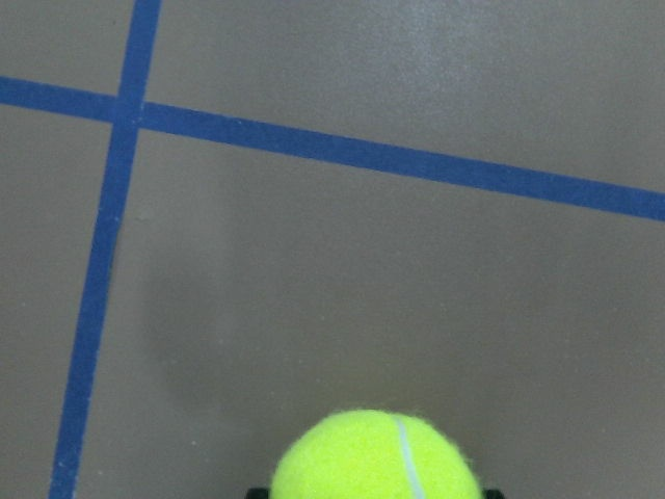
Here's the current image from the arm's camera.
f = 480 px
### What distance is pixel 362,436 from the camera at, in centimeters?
13.5 centimeters, roughly.

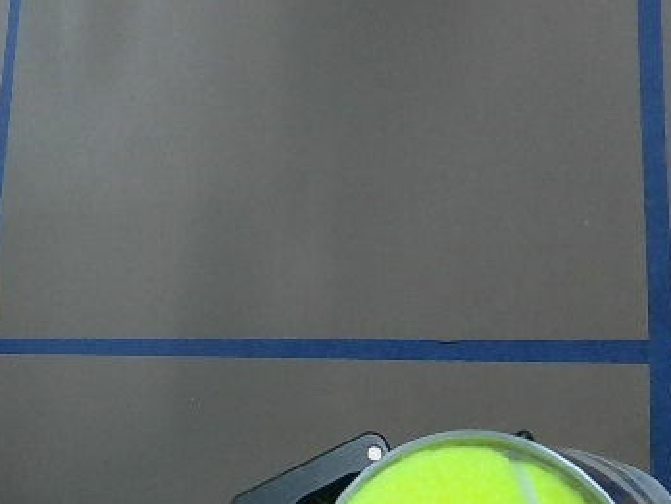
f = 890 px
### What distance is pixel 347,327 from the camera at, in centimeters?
44.8 centimeters, roughly.

